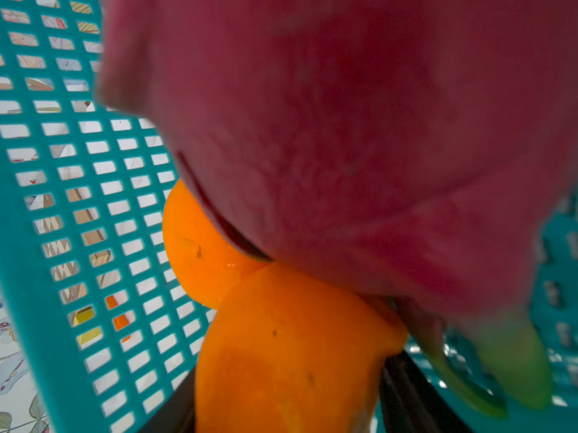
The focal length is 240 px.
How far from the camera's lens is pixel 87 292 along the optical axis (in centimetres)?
12.4

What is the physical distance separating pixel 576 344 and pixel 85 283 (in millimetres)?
203

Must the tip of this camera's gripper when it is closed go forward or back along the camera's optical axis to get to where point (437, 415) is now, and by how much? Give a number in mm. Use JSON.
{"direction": "back", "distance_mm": 39}

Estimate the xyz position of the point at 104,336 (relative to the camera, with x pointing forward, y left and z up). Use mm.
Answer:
(126, 89, -54)

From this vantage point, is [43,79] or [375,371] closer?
[375,371]

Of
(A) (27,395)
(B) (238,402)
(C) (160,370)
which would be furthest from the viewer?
(A) (27,395)

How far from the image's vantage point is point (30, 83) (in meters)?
0.122

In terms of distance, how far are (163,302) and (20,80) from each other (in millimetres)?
122

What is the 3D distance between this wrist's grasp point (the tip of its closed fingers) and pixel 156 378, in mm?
92

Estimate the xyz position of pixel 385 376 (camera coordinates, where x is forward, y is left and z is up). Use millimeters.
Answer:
(75, -30, -46)

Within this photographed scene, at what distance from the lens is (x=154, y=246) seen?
14.6 centimetres

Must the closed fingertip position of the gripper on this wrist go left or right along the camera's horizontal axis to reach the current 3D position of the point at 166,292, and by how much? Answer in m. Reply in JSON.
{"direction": "left", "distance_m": 0.074}

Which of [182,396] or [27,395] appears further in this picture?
[27,395]

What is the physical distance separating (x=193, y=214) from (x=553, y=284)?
137mm

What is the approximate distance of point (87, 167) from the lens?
130 millimetres

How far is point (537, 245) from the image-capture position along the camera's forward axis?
0.081m

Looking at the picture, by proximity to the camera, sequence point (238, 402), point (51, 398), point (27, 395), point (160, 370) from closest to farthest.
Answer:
point (238, 402) → point (51, 398) → point (160, 370) → point (27, 395)

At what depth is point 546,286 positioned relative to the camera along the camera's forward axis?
0.271 ft

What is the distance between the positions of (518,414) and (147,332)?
0.568ft

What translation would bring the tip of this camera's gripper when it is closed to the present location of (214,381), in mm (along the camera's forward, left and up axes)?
(-36, 22, 10)

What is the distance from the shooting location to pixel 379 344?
67 millimetres

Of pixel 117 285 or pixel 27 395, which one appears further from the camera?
pixel 27 395

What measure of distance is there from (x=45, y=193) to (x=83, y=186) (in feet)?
0.047

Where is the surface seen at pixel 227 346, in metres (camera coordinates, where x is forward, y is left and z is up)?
(0.062, 0.015, -0.029)

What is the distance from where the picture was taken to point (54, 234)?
0.119 meters

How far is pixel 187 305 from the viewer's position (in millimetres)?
156

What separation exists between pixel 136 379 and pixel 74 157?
110 mm
